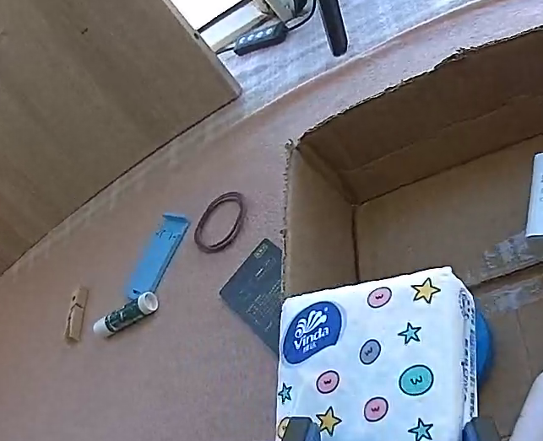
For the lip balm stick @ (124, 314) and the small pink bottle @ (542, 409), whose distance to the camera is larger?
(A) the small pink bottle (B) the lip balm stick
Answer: (B) the lip balm stick
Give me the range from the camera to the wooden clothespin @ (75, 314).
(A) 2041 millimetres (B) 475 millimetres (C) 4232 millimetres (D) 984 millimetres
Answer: (B) 475 millimetres
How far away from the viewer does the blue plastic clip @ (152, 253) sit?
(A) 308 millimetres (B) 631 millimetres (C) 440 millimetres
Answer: (C) 440 millimetres
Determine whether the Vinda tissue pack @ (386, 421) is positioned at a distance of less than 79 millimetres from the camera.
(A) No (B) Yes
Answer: (A) No
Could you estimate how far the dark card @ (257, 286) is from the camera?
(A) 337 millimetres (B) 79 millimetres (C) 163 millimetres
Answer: (A) 337 millimetres
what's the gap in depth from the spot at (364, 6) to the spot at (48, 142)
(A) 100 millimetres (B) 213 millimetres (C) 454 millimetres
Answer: (A) 100 millimetres
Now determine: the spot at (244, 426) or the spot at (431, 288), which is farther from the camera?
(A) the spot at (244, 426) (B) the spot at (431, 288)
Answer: (A) the spot at (244, 426)
